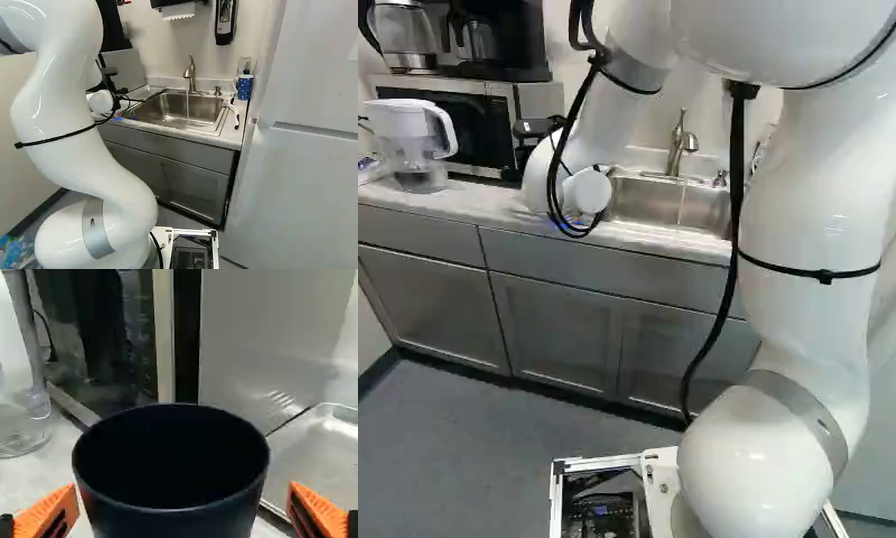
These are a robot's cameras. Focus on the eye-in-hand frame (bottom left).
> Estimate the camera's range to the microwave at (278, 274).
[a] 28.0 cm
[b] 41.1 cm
a
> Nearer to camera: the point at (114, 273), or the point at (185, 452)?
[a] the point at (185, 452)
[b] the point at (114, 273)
a
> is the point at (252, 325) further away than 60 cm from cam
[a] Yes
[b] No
b
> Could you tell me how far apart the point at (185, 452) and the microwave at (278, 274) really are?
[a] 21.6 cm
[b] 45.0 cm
a
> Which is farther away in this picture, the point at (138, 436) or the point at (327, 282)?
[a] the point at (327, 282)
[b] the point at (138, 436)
a
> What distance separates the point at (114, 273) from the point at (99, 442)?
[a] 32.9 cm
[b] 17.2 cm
b
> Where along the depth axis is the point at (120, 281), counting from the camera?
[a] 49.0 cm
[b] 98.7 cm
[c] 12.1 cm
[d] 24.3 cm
d
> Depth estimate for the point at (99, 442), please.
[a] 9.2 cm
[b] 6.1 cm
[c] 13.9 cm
c
